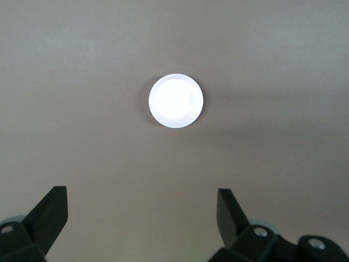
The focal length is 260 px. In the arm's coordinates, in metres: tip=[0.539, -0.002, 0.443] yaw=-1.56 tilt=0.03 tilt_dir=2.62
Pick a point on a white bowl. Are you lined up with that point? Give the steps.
White bowl: at (176, 99)
Going straight down, the gripper lands at: (157, 111)
Gap right in the image ≈ 0.043 m
Gap up in the image ≈ 0.025 m
Image right, in the arm's axes = (cos(yaw), sin(yaw)) = (cos(-1.56), sin(-1.56)) = (0.011, -1.000)
Image up, in the arm's axes = (-sin(yaw), cos(yaw)) = (1.000, 0.011)
Move = gap right × image right + gap up × image up = 0.043 × (0.011, -1.000) + 0.025 × (1.000, 0.011) = (0.025, -0.043) m
New position = tip + move = (0.539, -0.002) + (0.025, -0.043) = (0.564, -0.045) m
Distance to move = √(0.025² + (-0.043)²) = 0.050 m
Lined up (within 0.02 m)? 0.050 ≥ 0.02, so no
